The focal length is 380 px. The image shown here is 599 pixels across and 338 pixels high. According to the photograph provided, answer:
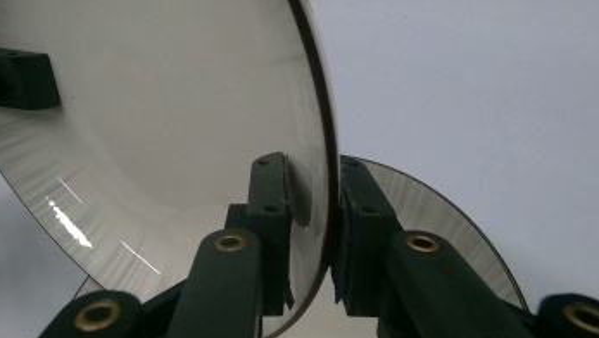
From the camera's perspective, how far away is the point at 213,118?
13.0 centimetres

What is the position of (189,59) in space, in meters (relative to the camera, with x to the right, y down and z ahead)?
(-0.038, -0.038, 0.127)

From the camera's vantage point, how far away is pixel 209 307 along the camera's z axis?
0.05m

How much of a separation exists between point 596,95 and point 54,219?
300mm

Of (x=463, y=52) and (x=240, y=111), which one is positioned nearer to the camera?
(x=240, y=111)

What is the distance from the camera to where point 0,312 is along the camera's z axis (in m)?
0.21

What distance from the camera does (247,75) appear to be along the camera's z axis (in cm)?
10.5

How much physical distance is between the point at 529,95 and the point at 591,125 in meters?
0.04

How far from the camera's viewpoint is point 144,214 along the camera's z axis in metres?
0.17

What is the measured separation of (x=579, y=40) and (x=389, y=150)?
15.8cm

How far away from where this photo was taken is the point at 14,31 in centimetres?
14.2

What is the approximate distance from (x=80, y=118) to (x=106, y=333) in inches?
5.55

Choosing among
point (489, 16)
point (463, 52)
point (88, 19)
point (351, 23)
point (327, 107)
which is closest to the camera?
point (327, 107)

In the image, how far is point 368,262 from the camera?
7.6 centimetres

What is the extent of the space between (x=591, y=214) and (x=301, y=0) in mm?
175

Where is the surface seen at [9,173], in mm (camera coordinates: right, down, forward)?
(-135, 2, 165)

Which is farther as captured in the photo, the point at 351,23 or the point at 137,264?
the point at 351,23

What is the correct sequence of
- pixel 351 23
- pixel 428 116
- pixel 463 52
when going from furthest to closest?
pixel 351 23 > pixel 463 52 > pixel 428 116

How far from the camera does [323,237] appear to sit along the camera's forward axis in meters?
0.08

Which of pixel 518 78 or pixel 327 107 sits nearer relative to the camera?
pixel 327 107

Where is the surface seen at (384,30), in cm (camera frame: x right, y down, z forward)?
(7.7, -12.7, 35.1)

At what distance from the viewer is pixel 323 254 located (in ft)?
0.28

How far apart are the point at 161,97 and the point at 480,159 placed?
170 millimetres
